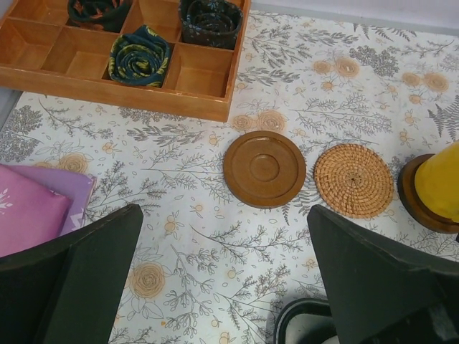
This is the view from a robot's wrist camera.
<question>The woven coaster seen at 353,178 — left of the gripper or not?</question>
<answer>no</answer>
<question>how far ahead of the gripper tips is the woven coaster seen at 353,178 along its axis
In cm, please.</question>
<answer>15.3 centimeters</answer>
